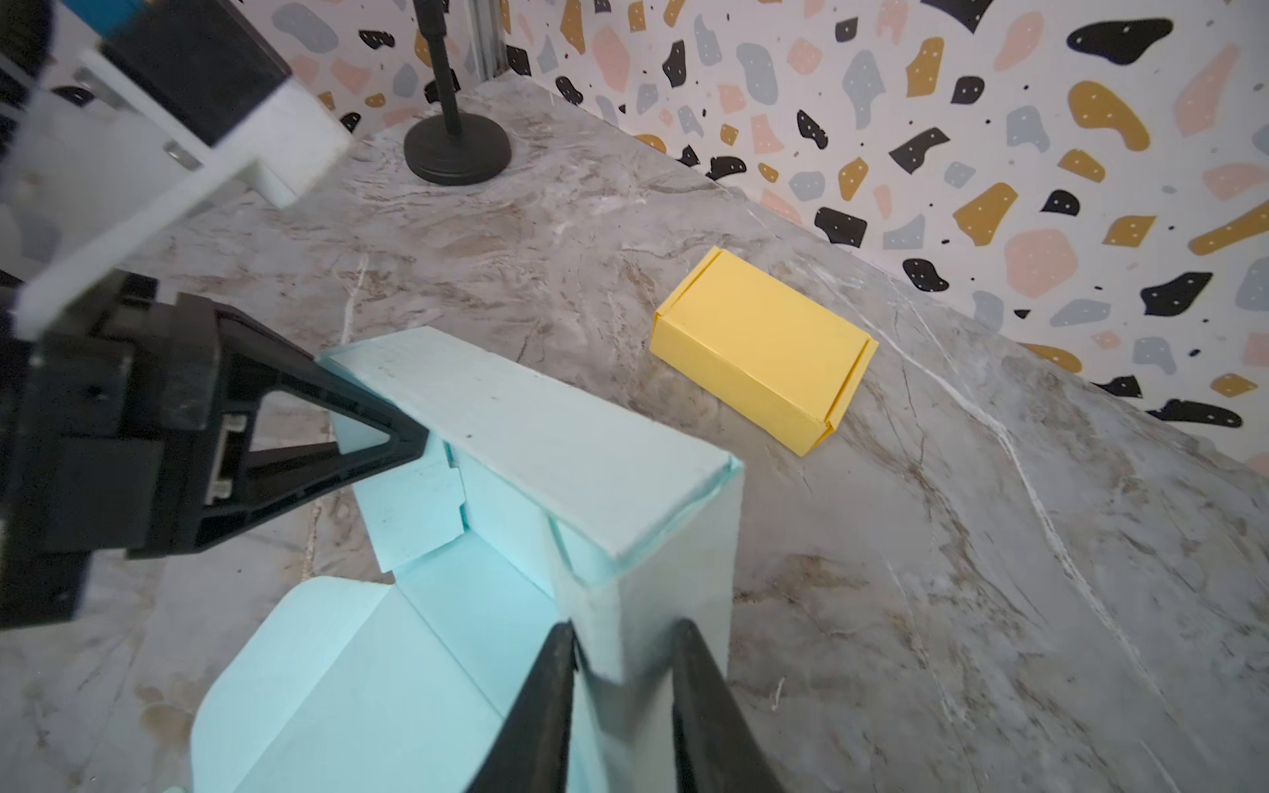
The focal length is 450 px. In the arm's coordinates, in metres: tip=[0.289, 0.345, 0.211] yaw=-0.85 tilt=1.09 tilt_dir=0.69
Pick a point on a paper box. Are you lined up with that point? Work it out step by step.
Paper box: pixel (562, 510)
Going straight down, the gripper lands at: (618, 646)
Gap right in the picture ≈ -0.012 m
Gap up in the picture ≈ 0.018 m
Picture right, in the arm's axes = (cos(yaw), sin(yaw)) = (cos(-0.85), sin(-0.85)) = (0.660, -0.751)
Picture up, in the arm's axes = (-sin(yaw), cos(yaw)) = (0.751, 0.660)
Move = gap right × picture right + gap up × picture up = -0.012 × (0.660, -0.751) + 0.018 × (0.751, 0.660) = (0.006, 0.021) m
New position = tip + move = (0.289, 0.345) + (0.006, 0.021) = (0.295, 0.366) m
Distance to move = √(0.006² + 0.021²) = 0.022 m
Lined up (within 0.02 m)? 0.022 ≥ 0.02, so no
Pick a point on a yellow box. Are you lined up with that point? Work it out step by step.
Yellow box: pixel (760, 345)
Going straight down, the gripper lands at: (618, 646)
Gap right in the picture ≈ 0.117 m
Gap up in the picture ≈ 0.212 m
Picture right, in the arm's axes = (cos(yaw), sin(yaw)) = (cos(-0.85), sin(-0.85)) = (0.660, -0.751)
Picture up, in the arm's axes = (-sin(yaw), cos(yaw)) = (0.751, 0.660)
Move = gap right × picture right + gap up × picture up = 0.117 × (0.660, -0.751) + 0.212 × (0.751, 0.660) = (0.236, 0.052) m
New position = tip + move = (0.289, 0.345) + (0.236, 0.052) = (0.525, 0.397) m
Distance to move = √(0.236² + 0.052²) = 0.242 m
Lined up (within 0.02 m)? 0.242 ≥ 0.02, so no
